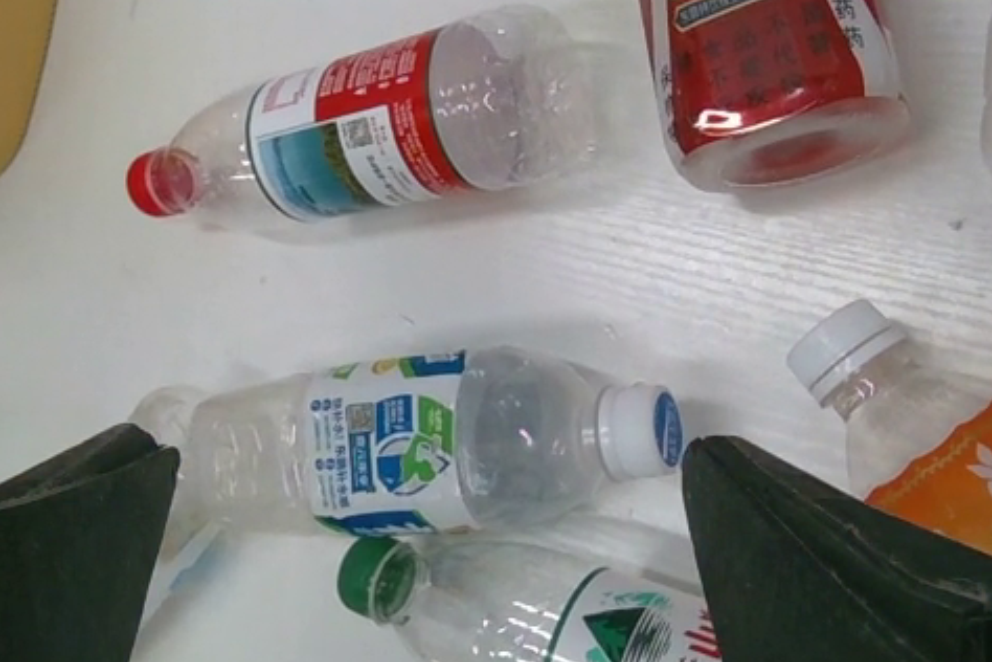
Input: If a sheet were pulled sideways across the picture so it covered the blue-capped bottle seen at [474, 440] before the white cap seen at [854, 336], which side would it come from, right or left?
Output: left
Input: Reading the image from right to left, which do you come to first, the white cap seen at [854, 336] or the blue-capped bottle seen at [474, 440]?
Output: the white cap
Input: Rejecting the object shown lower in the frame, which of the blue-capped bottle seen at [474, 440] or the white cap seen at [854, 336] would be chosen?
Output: the white cap
